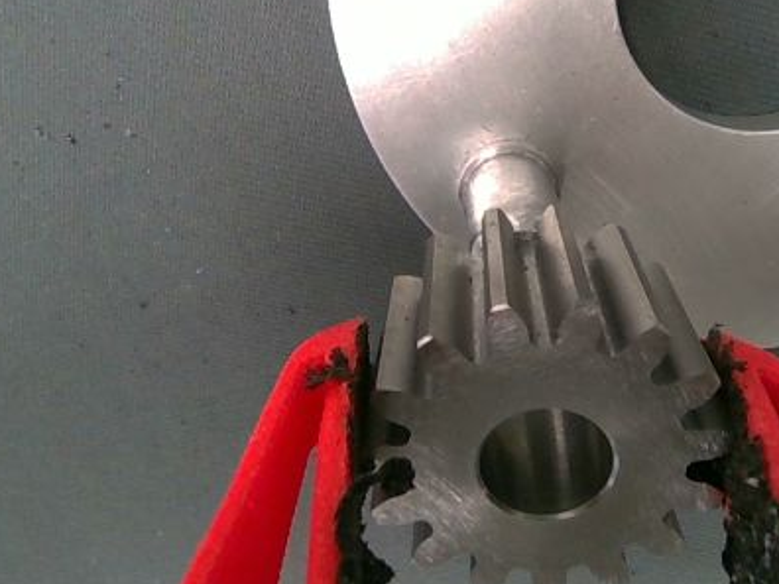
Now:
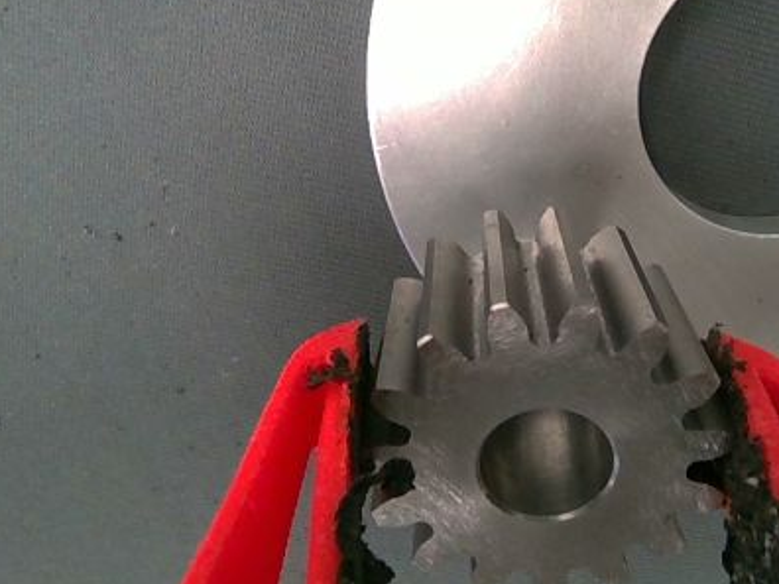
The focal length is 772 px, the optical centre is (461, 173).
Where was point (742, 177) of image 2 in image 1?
[727, 72]
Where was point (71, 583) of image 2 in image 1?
[40, 507]
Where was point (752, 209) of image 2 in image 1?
[738, 106]
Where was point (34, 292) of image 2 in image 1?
out of view
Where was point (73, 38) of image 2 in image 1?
out of view
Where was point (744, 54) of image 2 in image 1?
out of view
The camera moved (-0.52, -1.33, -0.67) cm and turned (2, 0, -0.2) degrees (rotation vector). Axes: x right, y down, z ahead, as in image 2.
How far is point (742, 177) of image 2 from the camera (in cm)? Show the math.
Match in image 1: (727, 72)
Lens distortion: small
Without the rotation = (727, 72) rotated by (-2, 0, 0.2) degrees = (726, 100)
Disparity in y = 100 - 177 = -77 px
Pixels from centre = 100 - 173 = -73 px
Depth = (focal length × move down - pixels from centre × move ahead) / disparity = (772 × (-1.33) - (-73) × (-0.67)) / (-77) = (-1026.76 - 48.91) / (-77) = -1075.67 / (-77) = 14.0 cm
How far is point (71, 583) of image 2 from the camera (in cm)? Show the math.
Match in image 1: (40, 507)
Lens distortion: small
Without the rotation = (40, 507) rotated by (-2, 0, 0.2) degrees = (32, 538)
Disparity in y = 538 - 583 = -45 px
Pixels from centre = 538 - 173 = 365 px
Depth = (focal length × move down - pixels from centre × move ahead) / disparity = (772 × (-1.33) - 365 × (-0.67)) / (-45) = (-1026.76 - (-244.55)) / (-45) = -782.21 / (-45) = 17.4 cm
